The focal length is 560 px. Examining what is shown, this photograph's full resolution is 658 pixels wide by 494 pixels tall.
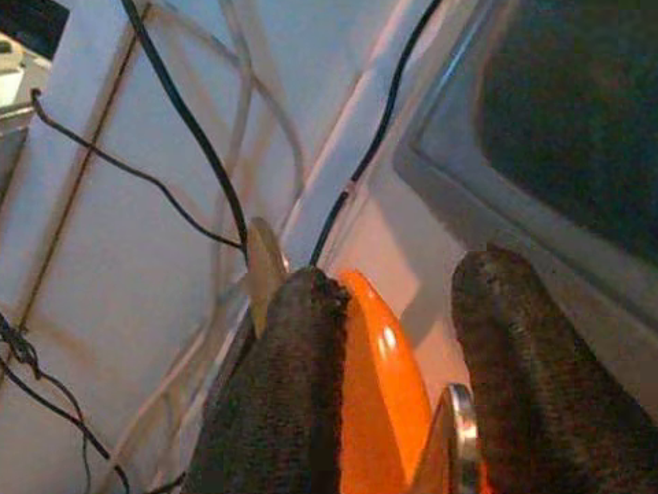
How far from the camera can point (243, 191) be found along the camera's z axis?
1.519 feet

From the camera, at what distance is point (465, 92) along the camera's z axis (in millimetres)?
347

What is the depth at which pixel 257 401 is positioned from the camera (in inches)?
2.60

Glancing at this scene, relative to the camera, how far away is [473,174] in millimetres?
289

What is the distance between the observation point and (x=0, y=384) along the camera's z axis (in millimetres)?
492

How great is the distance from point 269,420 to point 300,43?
40.1cm

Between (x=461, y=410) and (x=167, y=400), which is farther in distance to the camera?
(x=167, y=400)

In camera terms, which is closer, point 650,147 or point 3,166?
point 650,147

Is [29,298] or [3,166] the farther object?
[29,298]

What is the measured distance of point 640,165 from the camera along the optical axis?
1.109ft

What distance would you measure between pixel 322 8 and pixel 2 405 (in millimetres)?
433

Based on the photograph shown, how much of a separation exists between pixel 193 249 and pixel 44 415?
0.214m

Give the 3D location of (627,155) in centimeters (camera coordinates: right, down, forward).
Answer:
(18.7, -5.7, 33.9)

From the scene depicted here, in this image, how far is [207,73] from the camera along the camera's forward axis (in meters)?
0.415

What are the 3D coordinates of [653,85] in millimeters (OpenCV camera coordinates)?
(211, -105, 352)

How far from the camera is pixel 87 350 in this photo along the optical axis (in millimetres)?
493

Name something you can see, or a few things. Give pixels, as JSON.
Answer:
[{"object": "metal utensil handle", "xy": [444, 471]}]

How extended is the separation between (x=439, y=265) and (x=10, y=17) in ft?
1.300
